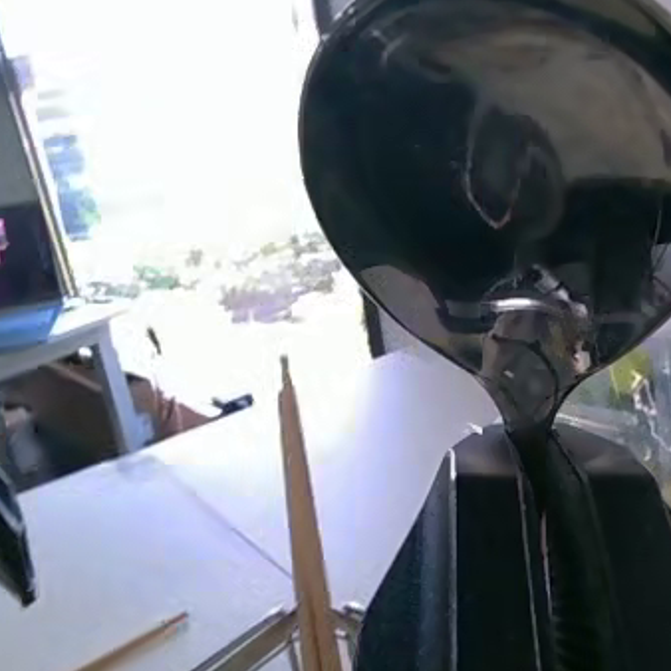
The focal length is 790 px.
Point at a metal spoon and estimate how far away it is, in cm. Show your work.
Location: (519, 134)
Edge pixels: (373, 297), (662, 8)
Apparent size = sqrt((662 - 373)**2 + (297 - 8)**2) = 409 px
True size ~ 5.0 cm
Depth = focal length * true size / apparent size = 790 * 5.0 / 409 = 9.7 cm
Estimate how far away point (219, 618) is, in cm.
54.6
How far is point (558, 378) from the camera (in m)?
0.098
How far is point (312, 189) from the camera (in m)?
0.106
